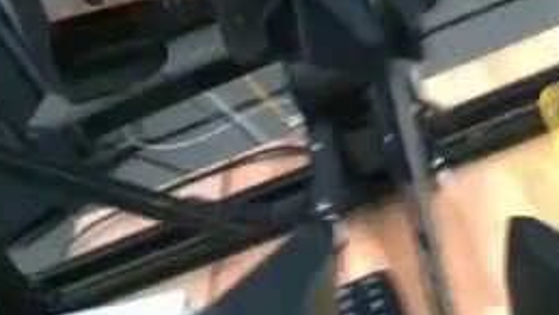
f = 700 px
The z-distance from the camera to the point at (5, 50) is 3.199m.
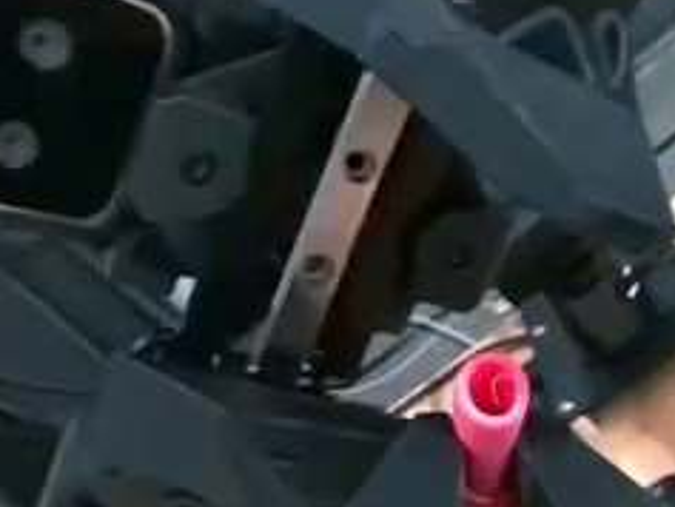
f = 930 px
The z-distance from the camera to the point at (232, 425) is 0.153m.
